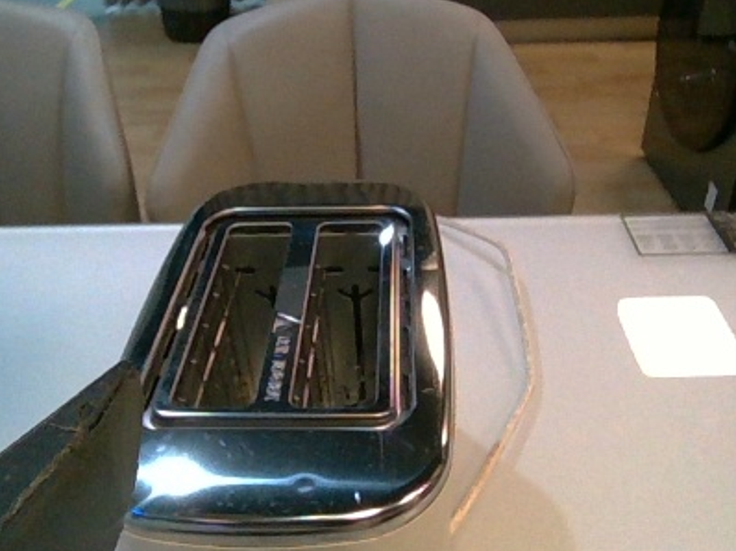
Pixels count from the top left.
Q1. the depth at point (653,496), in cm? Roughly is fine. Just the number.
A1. 50

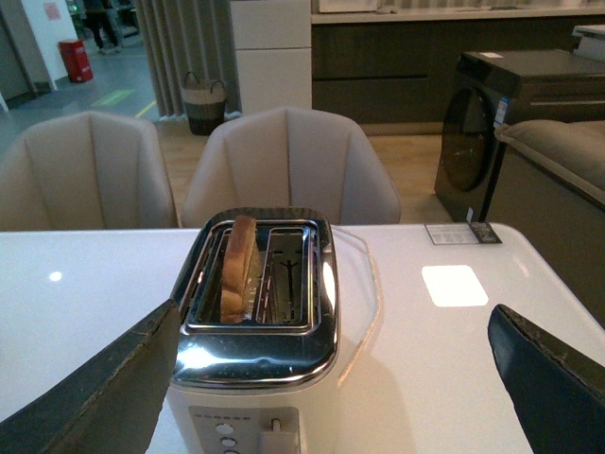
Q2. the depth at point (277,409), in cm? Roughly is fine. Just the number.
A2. 28

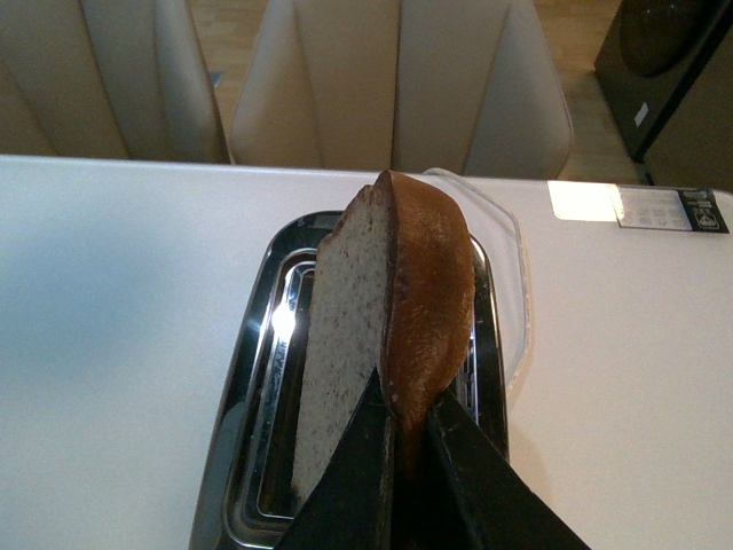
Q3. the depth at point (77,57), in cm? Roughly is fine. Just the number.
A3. 74

